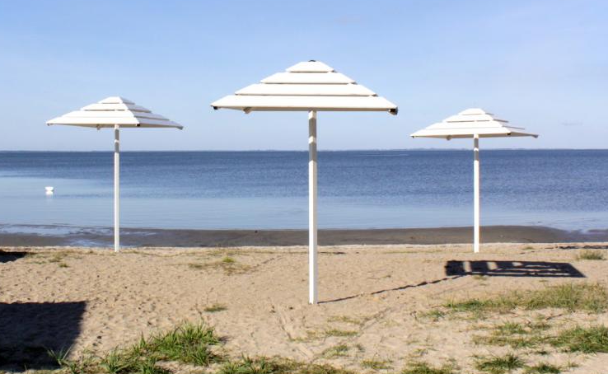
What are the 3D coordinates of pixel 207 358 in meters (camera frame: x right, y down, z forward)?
(-0.77, 1.35, 5.95)

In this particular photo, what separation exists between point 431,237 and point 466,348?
38.9 ft

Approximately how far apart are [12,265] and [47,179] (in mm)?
44803

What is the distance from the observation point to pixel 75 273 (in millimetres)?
10098

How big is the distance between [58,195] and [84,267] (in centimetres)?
2476

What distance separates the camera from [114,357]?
19.0ft

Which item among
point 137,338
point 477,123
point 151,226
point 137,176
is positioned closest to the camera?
point 137,338

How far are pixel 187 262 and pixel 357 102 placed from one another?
204 inches

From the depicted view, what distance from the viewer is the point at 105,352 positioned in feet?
20.1

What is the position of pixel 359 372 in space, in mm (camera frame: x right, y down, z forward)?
(400, 1366, 5686)

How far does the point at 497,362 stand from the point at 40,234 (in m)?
14.6

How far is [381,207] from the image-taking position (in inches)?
1144

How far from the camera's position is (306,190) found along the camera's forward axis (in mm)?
38984

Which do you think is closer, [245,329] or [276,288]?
[245,329]

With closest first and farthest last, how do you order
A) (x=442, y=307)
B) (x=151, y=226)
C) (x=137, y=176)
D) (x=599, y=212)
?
(x=442, y=307)
(x=151, y=226)
(x=599, y=212)
(x=137, y=176)

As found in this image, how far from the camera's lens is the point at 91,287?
9040mm

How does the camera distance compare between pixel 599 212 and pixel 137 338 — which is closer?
pixel 137 338

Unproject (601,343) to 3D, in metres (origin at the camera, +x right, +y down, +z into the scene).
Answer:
(2.43, 1.28, 6.52)

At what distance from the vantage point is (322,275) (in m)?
10.3

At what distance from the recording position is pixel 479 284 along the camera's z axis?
31.6 feet

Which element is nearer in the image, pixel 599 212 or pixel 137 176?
pixel 599 212

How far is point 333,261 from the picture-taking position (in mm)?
11833

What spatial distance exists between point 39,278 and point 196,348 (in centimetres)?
432
